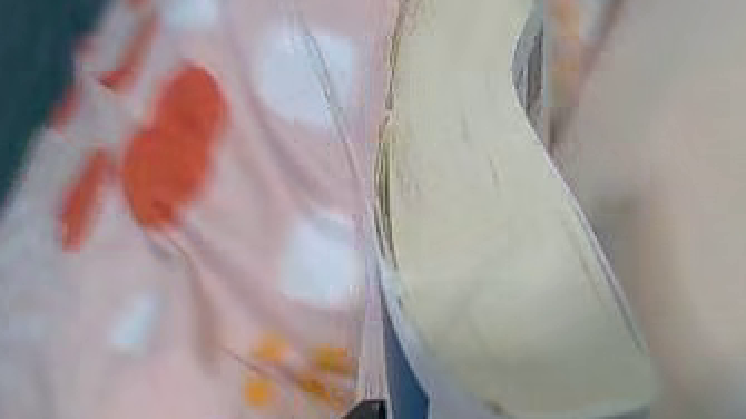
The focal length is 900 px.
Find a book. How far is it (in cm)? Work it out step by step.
Pixel: (515, 355)
Opposite edges: (388, 399), (652, 385)
Apparent size = sqrt((652 - 388)^2 + (399 - 385)^2) = 264 px
True size ≈ 1.8 cm
Distance from the camera = focal length * true size / apparent size = 900 * 1.8 / 264 = 6.1 cm
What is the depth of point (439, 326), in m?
0.059
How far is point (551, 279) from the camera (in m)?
0.062
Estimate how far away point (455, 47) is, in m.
0.082
